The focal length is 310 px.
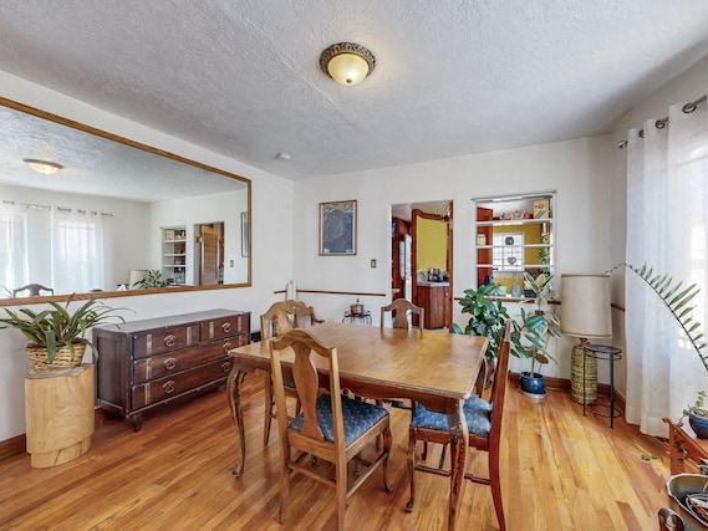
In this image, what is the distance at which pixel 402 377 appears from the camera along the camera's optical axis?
1.41 m

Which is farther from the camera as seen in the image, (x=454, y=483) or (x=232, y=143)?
(x=232, y=143)

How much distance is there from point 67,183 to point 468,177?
3787 mm

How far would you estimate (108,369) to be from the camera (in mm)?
2467

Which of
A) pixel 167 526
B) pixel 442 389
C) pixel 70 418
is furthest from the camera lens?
pixel 70 418

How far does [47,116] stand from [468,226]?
3.87 m

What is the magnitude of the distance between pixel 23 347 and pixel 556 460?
147 inches

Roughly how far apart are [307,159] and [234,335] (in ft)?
7.19

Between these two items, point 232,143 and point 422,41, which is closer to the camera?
point 422,41

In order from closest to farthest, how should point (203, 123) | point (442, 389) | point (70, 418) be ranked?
point (442, 389)
point (70, 418)
point (203, 123)

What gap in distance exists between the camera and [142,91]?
7.54ft

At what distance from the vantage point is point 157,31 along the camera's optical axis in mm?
1716

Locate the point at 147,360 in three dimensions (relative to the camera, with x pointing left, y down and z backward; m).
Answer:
(1.61, 0.74, -2.46)

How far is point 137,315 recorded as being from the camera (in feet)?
9.34

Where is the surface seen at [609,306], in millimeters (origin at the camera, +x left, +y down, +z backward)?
(-2200, 352, -2573)

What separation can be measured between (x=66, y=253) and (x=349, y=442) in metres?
2.55

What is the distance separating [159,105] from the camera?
2.49 metres

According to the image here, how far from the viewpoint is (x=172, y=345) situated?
2644 mm

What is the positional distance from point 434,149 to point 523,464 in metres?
2.99

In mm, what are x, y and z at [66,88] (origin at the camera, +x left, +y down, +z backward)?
(2085, -1287, -2308)

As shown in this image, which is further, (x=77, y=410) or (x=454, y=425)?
(x=77, y=410)

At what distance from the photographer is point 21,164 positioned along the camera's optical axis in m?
2.23

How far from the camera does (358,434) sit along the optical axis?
4.94 feet
